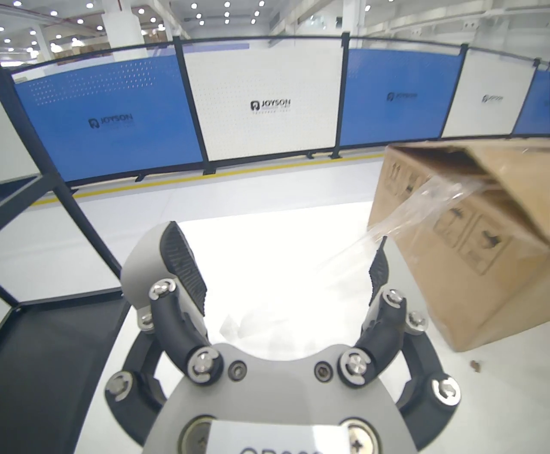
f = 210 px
[INFO] the surface at <104, 167> depth estimate: 6.3 feet
[INFO] the surface at <113, 226> observed depth: 4.8 feet
[INFO] the surface at <104, 167> ↔ the surface at <342, 45> distance: 8.3 feet
[INFO] camera-to-surface at <140, 190> distance: 6.4 feet
[INFO] measured depth of the surface at <169, 198>: 5.9 feet
